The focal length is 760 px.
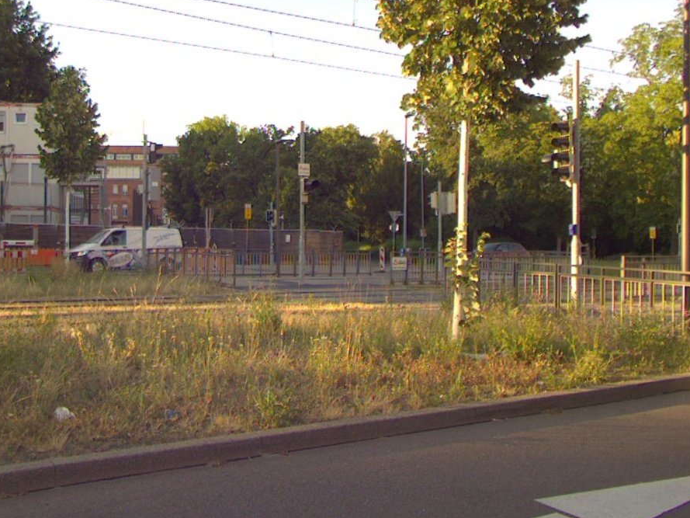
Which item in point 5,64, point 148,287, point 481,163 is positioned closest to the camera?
point 148,287

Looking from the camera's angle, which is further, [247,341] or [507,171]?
[507,171]

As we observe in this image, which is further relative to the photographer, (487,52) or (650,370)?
(487,52)

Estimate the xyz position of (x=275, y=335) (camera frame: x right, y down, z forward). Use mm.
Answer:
(-874, 900, 9461)

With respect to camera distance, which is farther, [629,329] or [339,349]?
[629,329]

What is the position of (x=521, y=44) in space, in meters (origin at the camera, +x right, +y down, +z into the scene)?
(2.04, -2.44, 9.52)

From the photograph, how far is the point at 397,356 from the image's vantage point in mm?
7917

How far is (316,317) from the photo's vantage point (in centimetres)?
1026

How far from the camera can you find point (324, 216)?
5179 cm

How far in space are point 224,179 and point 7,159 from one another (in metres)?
33.5

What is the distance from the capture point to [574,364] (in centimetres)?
783

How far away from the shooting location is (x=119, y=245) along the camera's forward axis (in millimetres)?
29670

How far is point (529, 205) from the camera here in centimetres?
6607

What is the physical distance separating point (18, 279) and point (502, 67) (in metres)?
13.6

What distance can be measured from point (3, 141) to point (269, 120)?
3310 cm

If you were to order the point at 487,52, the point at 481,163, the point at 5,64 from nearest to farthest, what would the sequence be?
the point at 487,52 → the point at 5,64 → the point at 481,163

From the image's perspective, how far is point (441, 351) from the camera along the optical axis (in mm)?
8124

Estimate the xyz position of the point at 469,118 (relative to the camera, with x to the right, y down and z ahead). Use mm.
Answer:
(1540, -1728, 10151)

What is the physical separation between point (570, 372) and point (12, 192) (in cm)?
3851

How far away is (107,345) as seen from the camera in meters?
7.50

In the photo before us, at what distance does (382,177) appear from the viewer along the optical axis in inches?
3202

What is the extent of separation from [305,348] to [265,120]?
64159mm

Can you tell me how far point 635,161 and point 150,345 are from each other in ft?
219
